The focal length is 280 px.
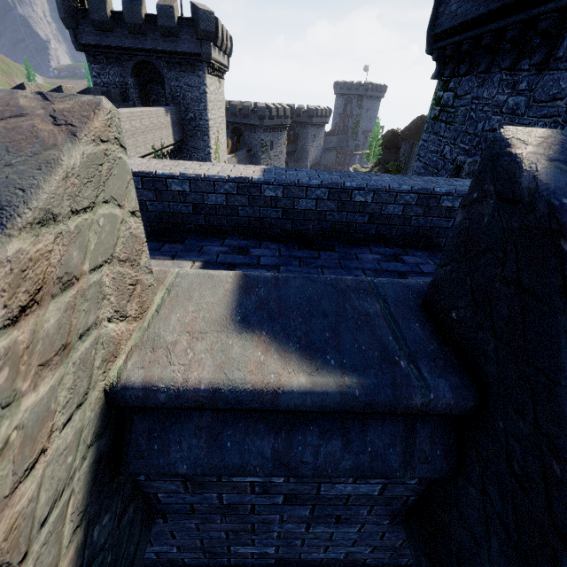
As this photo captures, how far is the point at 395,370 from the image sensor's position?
132 cm

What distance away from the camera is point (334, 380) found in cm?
125

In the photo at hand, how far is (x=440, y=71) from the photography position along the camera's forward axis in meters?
10.4

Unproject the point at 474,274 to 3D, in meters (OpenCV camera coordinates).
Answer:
(0.89, -0.04, 1.33)

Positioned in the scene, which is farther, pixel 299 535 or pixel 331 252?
pixel 331 252

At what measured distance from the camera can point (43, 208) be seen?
0.84 metres

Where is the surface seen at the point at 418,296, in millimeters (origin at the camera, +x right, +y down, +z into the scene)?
(889, 85, 1865)

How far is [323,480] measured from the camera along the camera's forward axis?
1577mm

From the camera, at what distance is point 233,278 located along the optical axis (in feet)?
6.25

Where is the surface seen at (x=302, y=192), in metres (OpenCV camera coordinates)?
(0.31, -1.50, 4.67)

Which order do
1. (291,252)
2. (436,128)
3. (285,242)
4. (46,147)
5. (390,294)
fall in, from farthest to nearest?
(436,128)
(285,242)
(291,252)
(390,294)
(46,147)

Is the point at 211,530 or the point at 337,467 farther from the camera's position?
the point at 211,530

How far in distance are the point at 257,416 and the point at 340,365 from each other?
463 mm

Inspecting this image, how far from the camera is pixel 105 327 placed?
1177 mm

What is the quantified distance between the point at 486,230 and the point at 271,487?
174 cm

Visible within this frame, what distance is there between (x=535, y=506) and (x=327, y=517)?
131 centimetres

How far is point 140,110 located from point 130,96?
9542mm

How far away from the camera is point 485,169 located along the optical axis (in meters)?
1.29

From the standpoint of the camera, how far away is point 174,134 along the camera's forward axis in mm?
24578

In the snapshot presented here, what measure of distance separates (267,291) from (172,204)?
3.70 meters

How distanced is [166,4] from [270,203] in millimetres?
26948

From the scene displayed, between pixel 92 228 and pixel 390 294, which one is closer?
pixel 92 228

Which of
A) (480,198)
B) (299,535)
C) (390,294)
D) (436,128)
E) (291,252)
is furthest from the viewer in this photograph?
(436,128)
